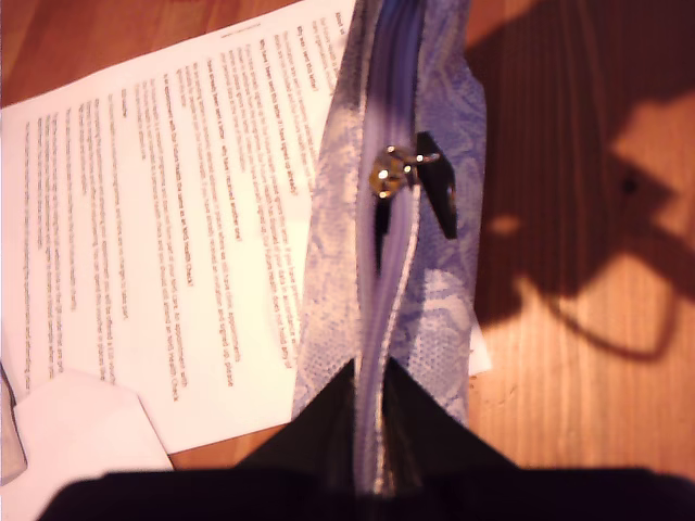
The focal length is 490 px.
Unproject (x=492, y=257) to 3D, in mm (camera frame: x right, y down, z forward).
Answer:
(56, -3, 199)

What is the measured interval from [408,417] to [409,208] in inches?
1.80

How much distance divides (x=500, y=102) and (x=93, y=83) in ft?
0.711

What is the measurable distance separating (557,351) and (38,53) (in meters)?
0.323

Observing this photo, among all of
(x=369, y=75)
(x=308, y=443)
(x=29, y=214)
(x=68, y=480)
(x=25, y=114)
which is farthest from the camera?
(x=25, y=114)

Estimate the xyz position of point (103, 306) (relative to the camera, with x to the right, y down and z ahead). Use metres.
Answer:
(-0.115, 0.018, 0.227)

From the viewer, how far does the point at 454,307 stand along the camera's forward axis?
0.491 ft

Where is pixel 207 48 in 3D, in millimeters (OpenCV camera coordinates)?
(-78, -116, 263)

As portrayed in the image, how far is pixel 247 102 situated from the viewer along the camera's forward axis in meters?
0.247

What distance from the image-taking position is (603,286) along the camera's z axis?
0.188 m

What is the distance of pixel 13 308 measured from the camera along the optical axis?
23.6 centimetres

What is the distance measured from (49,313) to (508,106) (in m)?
0.231

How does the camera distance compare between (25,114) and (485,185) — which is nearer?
(485,185)

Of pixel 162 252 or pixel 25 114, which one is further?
pixel 25 114

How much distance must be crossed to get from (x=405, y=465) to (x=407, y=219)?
0.170ft

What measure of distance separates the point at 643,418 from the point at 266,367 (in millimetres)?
141

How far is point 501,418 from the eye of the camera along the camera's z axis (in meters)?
0.180

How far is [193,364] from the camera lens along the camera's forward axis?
20.9 cm

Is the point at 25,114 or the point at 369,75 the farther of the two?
the point at 25,114

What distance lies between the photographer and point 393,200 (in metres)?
0.113

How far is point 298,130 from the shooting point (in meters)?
0.236

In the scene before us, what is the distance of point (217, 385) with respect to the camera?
204mm

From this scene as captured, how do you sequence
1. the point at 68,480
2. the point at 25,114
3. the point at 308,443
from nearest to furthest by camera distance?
1. the point at 308,443
2. the point at 68,480
3. the point at 25,114
